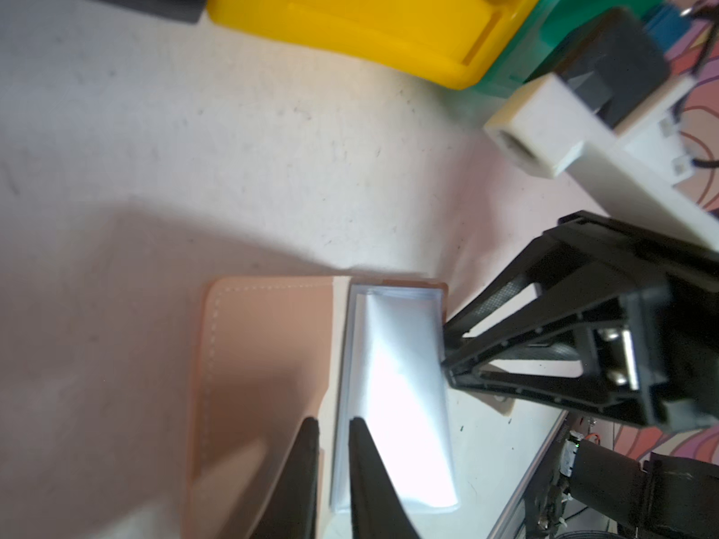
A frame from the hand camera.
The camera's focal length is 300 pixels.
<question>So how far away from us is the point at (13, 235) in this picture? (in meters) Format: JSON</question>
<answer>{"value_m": 0.062}</answer>
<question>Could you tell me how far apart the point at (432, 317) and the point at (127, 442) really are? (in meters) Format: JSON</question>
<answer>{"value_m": 0.139}</answer>
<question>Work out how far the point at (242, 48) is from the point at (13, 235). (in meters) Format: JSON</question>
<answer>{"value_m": 0.077}</answer>
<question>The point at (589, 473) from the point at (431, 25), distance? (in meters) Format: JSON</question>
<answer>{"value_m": 0.438}</answer>
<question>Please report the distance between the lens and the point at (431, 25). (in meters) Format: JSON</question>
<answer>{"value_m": 0.104}</answer>
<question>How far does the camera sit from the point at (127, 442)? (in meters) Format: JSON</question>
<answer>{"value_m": 0.083}</answer>
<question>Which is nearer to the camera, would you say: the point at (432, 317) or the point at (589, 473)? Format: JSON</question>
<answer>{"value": "point at (432, 317)"}</answer>
